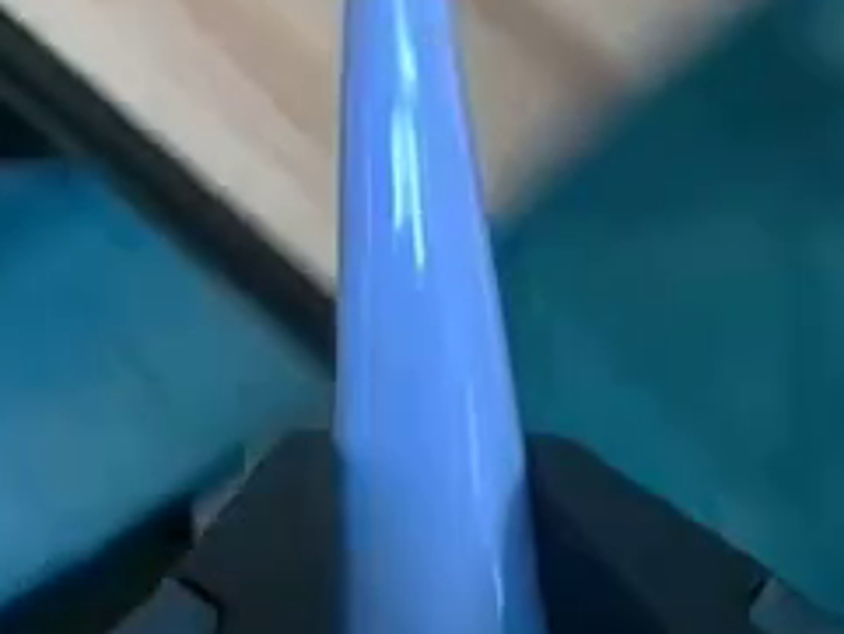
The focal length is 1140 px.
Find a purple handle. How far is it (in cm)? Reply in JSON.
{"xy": [443, 586], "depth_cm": 9.1}
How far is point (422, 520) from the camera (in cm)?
9.4
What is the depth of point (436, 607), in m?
0.090
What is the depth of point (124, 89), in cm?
32.5
